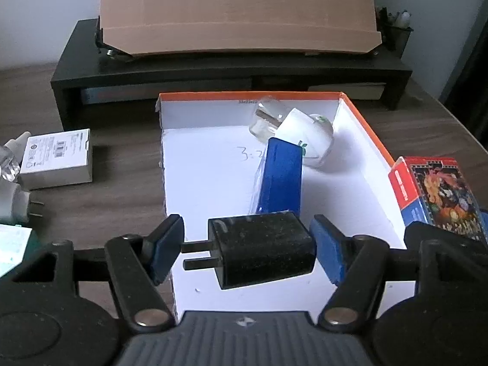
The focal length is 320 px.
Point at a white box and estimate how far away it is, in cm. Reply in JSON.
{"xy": [57, 157], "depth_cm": 28.5}
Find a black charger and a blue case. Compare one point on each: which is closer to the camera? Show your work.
Black charger: at (262, 250), depth ~ 12.6 cm
Blue case: at (280, 179), depth ~ 25.7 cm
Depths: 12.6 < 25.7
Closer to the camera: black charger
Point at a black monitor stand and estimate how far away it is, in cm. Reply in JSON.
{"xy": [232, 65], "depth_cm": 35.6}
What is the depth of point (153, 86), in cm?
40.1
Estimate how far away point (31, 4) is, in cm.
39.9
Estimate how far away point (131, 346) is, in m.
0.049
